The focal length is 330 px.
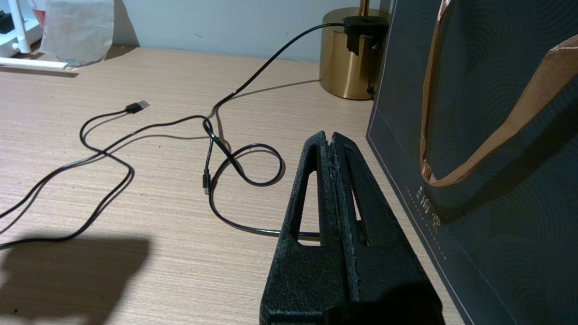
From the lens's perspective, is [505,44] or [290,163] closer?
[505,44]

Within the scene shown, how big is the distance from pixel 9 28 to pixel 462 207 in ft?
2.58

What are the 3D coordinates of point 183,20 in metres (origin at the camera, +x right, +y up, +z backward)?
(-0.196, 0.263, -0.619)

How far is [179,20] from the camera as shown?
0.62 metres

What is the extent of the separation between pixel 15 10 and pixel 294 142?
1.621ft

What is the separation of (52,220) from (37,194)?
0.05 m

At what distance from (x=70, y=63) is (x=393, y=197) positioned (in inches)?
22.87

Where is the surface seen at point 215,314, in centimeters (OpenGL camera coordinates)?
(-6.3, -13.1, -29.3)

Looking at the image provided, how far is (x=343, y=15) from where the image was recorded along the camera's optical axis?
519 mm

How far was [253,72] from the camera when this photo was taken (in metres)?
0.60

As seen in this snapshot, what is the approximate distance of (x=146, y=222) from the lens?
36.2 centimetres

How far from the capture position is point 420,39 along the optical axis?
295 millimetres

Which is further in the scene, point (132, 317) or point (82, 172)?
point (82, 172)

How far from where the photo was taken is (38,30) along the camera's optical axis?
61.5cm

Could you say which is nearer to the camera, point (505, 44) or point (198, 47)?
point (505, 44)

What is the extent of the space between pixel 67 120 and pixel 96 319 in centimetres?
31.6

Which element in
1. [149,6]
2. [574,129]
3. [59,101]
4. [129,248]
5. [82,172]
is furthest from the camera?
[149,6]

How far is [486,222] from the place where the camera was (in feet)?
0.81

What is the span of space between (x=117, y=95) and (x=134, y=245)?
294 mm

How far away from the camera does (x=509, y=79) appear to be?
0.663ft

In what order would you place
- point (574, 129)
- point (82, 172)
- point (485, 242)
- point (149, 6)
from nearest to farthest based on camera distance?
point (574, 129) < point (485, 242) < point (82, 172) < point (149, 6)

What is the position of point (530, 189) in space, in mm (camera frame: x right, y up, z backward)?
(149, -17, -200)

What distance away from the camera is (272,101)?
53.3cm
